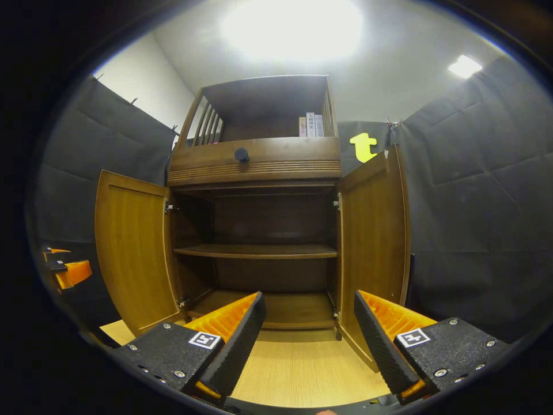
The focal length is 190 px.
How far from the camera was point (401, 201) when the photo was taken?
0.217 metres

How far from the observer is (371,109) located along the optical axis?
4.378 ft

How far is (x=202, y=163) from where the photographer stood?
556mm

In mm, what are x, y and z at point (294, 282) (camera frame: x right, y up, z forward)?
(76, -427, 857)

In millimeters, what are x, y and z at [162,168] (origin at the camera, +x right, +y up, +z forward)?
(-977, 365, 1313)

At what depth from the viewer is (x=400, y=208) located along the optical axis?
0.721 feet

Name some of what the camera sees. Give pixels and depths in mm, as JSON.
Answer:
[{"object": "top shelf", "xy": [262, 116], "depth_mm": 935}]

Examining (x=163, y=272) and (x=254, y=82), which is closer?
(x=163, y=272)

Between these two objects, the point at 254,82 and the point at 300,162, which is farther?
the point at 254,82

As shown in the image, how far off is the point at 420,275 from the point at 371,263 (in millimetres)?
751

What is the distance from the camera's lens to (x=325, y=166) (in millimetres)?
509

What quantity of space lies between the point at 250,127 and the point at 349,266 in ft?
3.058

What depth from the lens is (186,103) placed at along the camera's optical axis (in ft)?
5.461

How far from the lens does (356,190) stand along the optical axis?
0.389 m

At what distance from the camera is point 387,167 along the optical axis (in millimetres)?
253

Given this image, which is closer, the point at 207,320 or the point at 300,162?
the point at 207,320

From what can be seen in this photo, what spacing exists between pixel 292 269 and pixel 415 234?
718 millimetres

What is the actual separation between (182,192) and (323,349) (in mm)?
773
